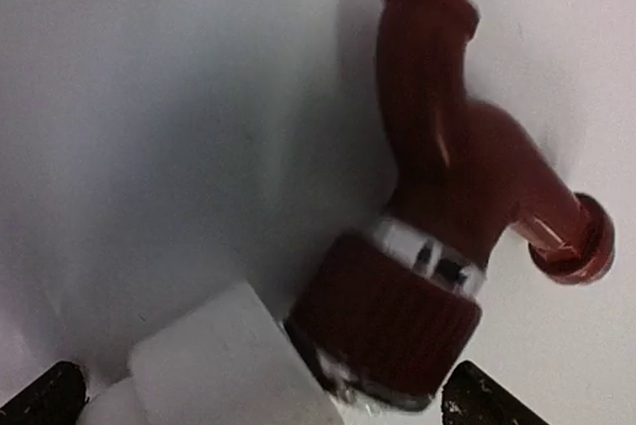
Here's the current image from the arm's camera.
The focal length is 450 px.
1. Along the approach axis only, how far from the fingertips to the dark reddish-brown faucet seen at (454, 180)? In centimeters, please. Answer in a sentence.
The remaining forward travel before the fingers are even with the dark reddish-brown faucet seen at (454, 180) is 1.7cm.
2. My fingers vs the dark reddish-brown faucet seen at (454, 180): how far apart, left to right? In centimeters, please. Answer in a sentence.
The horizontal offset in the image from the tool tip to the dark reddish-brown faucet seen at (454, 180) is 3.8cm right.
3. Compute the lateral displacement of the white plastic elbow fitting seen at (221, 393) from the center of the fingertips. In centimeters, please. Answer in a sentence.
Taken left-right from the claw, the white plastic elbow fitting seen at (221, 393) is located 0.9cm left.
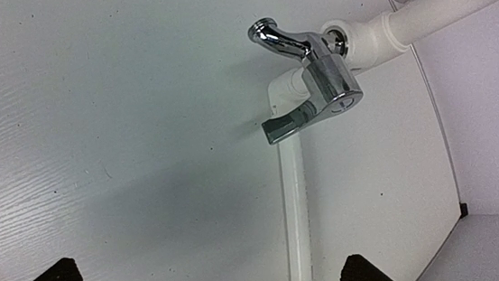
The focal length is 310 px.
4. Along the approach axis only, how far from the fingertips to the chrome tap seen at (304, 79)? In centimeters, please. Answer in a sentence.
The remaining forward travel before the fingers are even with the chrome tap seen at (304, 79) is 11.6cm.
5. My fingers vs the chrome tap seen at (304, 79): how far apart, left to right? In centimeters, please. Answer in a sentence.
The horizontal offset in the image from the tool tip to the chrome tap seen at (304, 79) is 5.5cm right.
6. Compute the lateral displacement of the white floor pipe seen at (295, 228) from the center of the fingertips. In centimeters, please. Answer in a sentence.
Taken left-right from the claw, the white floor pipe seen at (295, 228) is located 8.7cm right.
